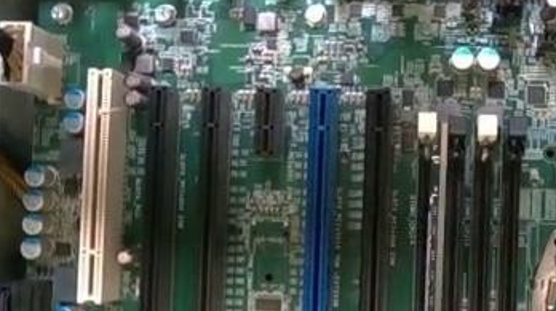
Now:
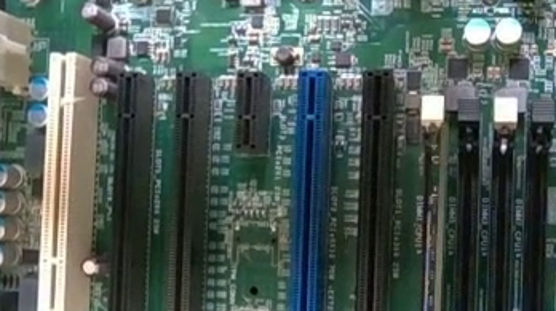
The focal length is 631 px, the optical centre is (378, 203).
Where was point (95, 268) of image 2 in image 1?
[128, 258]
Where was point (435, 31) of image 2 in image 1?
[426, 56]
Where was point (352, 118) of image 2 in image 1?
[354, 129]
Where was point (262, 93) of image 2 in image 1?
[279, 106]
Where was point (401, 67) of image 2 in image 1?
[397, 86]
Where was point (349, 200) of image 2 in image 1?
[352, 199]
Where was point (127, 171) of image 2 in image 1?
[157, 173]
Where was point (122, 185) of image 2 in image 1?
[152, 186]
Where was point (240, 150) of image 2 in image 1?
[258, 155]
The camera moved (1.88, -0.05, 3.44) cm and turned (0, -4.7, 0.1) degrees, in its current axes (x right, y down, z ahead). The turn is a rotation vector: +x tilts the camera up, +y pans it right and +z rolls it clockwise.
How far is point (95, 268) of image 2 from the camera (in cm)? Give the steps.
In image 1: (128, 258)
Lens distortion: small
With the camera's turn undone = (128, 258) rotated by (0, 4.7, -0.1) degrees = (186, 257)
Disparity in x = 186 - 95 = 91 px
Pixels from centre = 186 - 378 = -192 px
Depth = (focal length · move right - pixels from centre · move ahead) / disparity = (631 · 1.88 - (-192) · 3.44) / 91 = (1186.28 - (-660.48)) / 91 = 1846.76 / 91 = 20.3 cm
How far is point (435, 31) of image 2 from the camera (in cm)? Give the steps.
In image 1: (426, 56)
Lens distortion: small
With the camera's turn undone = (426, 56) rotated by (0, 4.7, -0.1) degrees = (478, 54)
Disparity in x = 478 - 435 = 43 px
Pixels from centre = 478 - 378 = 100 px
Depth = (focal length · move right - pixels from centre · move ahead) / disparity = (631 · 1.88 - 100 · 3.44) / 43 = (1186.28 - 344) / 43 = 842.28 / 43 = 19.6 cm
